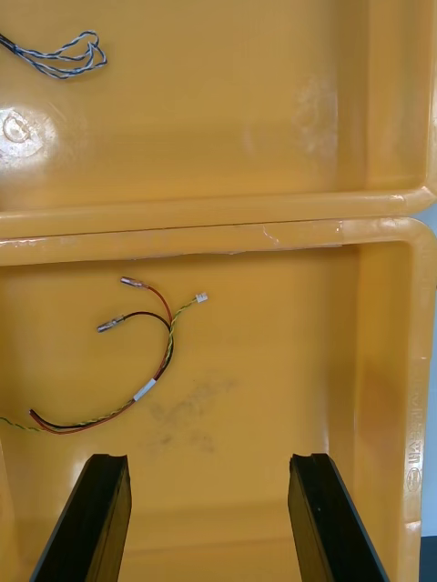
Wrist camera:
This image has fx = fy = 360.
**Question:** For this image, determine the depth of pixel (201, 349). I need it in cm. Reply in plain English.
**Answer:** Pixel (201, 349) lies at roughly 29.0 centimeters from the camera.

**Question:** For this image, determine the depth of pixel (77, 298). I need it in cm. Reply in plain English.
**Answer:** Pixel (77, 298) lies at roughly 27.6 centimeters from the camera.

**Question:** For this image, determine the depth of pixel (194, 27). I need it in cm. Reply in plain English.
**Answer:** Pixel (194, 27) lies at roughly 24.6 centimeters from the camera.

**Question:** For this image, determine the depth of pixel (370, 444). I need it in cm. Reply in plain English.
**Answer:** Pixel (370, 444) lies at roughly 29.3 centimeters from the camera.

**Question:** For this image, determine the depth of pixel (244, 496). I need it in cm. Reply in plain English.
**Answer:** Pixel (244, 496) lies at roughly 31.8 centimeters from the camera.

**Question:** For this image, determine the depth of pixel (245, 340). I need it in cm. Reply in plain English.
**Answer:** Pixel (245, 340) lies at roughly 29.1 centimeters from the camera.

